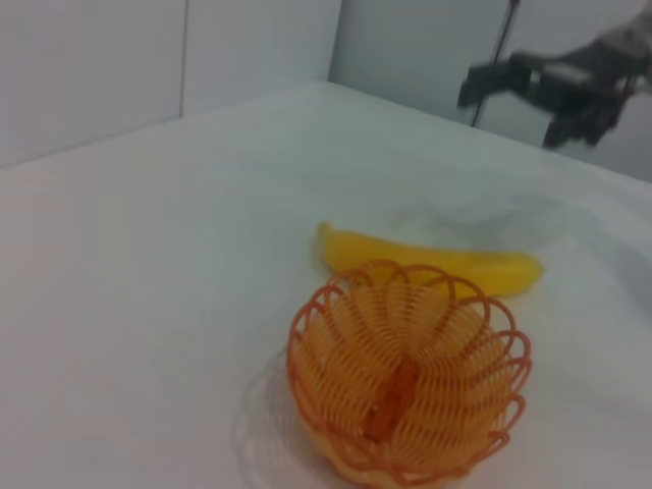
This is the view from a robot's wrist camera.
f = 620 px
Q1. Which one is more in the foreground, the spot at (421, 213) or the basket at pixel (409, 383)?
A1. The basket at pixel (409, 383).

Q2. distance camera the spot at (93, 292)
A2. About 0.401m.

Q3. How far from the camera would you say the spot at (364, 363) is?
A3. About 0.366m.

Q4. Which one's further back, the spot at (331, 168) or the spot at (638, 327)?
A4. The spot at (331, 168).

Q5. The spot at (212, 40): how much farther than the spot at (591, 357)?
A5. About 0.266m.

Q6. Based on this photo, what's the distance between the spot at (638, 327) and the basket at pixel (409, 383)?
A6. About 0.232m.

